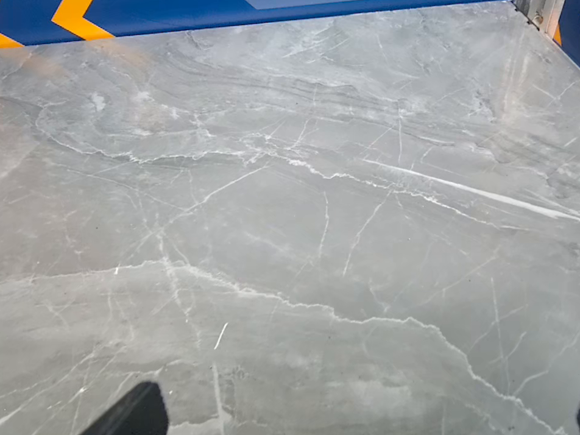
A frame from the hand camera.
pixel column 116, row 225 range from camera = 26 centimeters
depth margin pixel column 134, row 22 over pixel column 287, row 196 = 19 centimeters
pixel column 306, row 200 depth (from camera) = 25 centimeters
closer to viewer pixel column 39, row 306 vs pixel column 311, row 65 = pixel column 39, row 306
